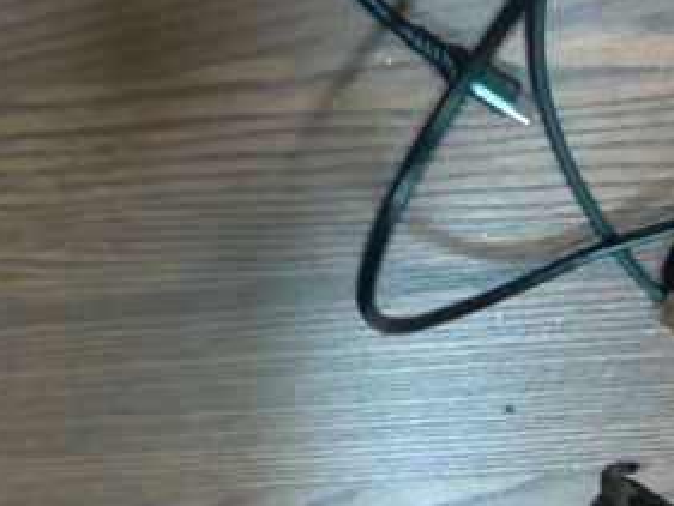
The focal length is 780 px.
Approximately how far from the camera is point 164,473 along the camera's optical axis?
0.295 meters

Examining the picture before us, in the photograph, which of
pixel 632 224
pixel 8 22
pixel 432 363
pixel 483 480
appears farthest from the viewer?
pixel 483 480

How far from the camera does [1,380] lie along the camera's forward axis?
0.277 meters

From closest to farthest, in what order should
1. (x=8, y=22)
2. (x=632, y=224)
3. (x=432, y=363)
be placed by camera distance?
1. (x=8, y=22)
2. (x=632, y=224)
3. (x=432, y=363)

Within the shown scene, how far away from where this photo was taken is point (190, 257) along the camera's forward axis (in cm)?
25.6

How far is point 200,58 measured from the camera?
22.8 cm

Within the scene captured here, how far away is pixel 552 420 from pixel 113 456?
0.162 m

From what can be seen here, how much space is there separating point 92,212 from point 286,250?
0.211ft

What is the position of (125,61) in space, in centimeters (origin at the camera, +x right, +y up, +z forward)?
(-6.3, 5.7, 22.8)

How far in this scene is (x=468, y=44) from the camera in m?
0.227

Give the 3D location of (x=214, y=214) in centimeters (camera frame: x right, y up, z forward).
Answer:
(-4.0, 1.2, 25.0)

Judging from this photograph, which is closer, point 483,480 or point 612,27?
point 612,27

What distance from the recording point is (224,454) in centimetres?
29.2

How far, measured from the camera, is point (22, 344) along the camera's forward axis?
27.1 centimetres

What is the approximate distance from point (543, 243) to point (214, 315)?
0.111m

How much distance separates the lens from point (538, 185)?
0.808 ft

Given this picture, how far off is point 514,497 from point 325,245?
127 millimetres

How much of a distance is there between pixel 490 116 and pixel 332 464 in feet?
0.463

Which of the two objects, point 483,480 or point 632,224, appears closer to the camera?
point 632,224

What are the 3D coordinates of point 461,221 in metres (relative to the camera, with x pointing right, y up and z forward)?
(0.039, 0.010, 0.252)

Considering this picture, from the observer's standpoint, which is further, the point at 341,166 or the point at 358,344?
the point at 358,344

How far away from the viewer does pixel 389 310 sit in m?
0.265

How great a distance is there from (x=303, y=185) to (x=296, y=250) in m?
0.023
